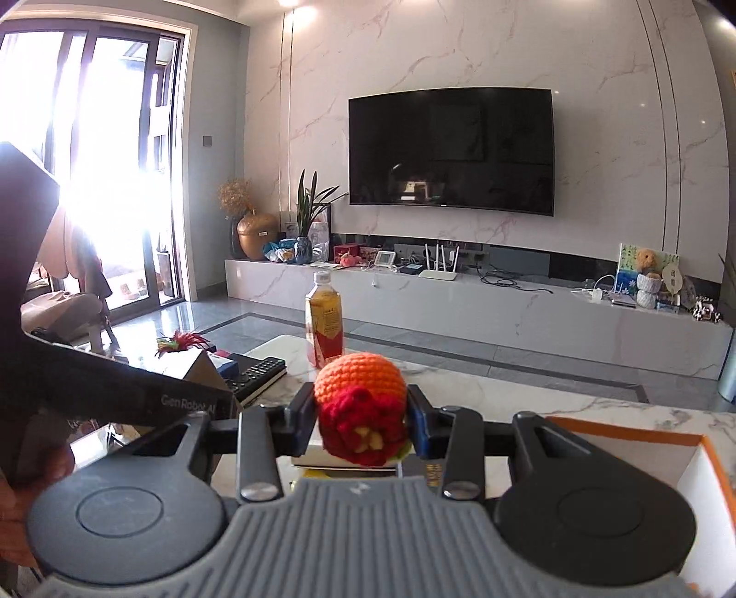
Question: Tell me how far it is between the point at [284, 537] and the red flower at [361, 407]. Use centimeters. Leave out the unit.
Answer: 6.7

Question: What's the depth to the red flower at [361, 407]? Use centimeters. Leave out the unit.
Answer: 11.2

Question: How far is the point at [473, 565] away from the point at [461, 399]? Use centimeters. Leave out the unit.
Answer: 52.4

Question: What's the z-distance of the point at [284, 537] from the camera? Use centimeters. Leave out the unit.
Answer: 4.6

Question: Can you tell how far the point at [339, 527] is from the camera? Use centimeters. Leave out the unit.
Answer: 5.0

